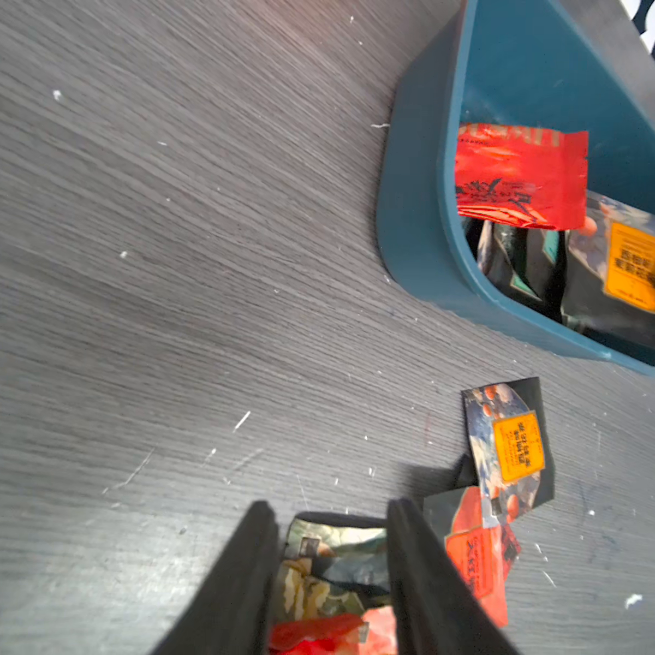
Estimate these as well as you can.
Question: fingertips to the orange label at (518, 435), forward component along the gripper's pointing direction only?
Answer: 0.127 metres

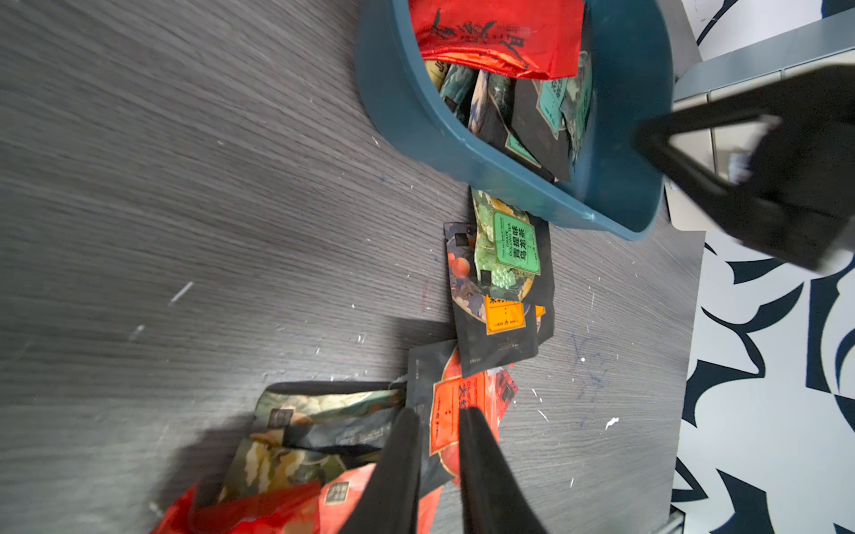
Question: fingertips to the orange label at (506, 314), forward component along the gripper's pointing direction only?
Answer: 0.103 metres

